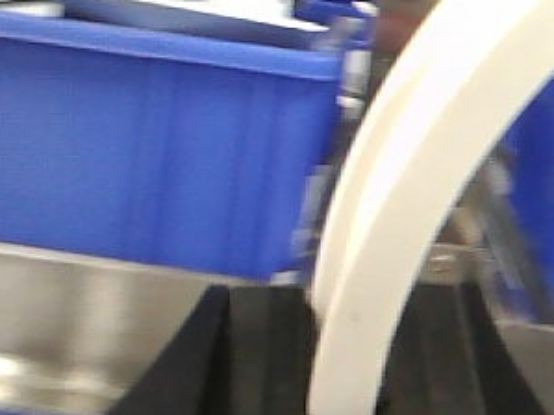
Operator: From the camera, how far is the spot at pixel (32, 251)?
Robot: 60 centimeters
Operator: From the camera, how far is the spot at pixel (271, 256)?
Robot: 61 centimeters
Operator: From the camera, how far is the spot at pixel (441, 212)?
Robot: 9 centimeters
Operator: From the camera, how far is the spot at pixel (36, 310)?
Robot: 59 centimeters
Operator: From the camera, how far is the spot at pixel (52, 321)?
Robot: 59 centimeters
